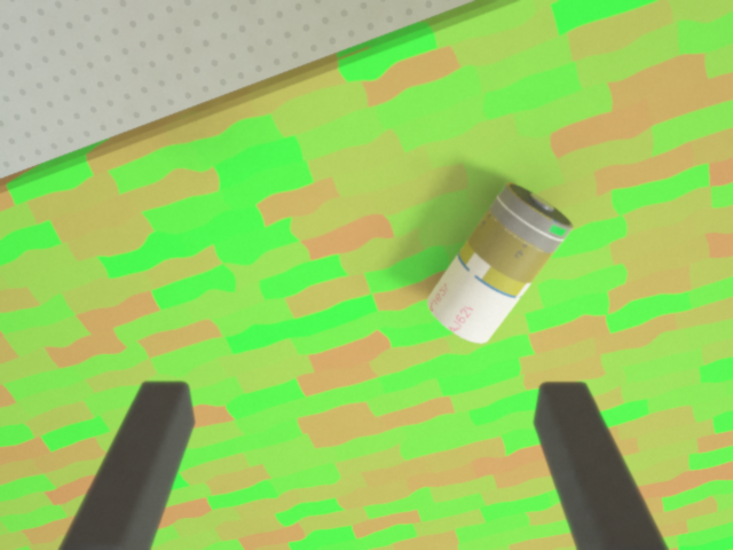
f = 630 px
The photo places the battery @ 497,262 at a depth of 20 centimeters.
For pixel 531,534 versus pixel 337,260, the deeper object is pixel 531,534.
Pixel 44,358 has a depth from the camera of 25 centimeters.
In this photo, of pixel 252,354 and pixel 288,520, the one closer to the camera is pixel 252,354.
